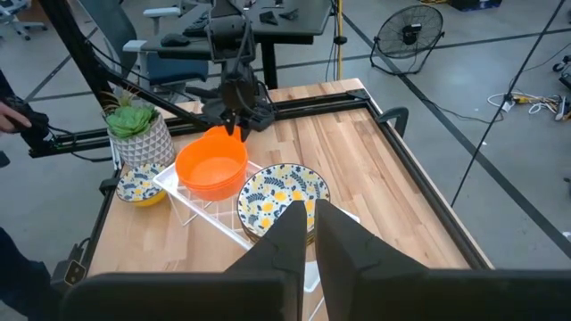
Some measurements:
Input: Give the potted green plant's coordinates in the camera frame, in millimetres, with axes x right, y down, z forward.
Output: (-338, -76, 673)
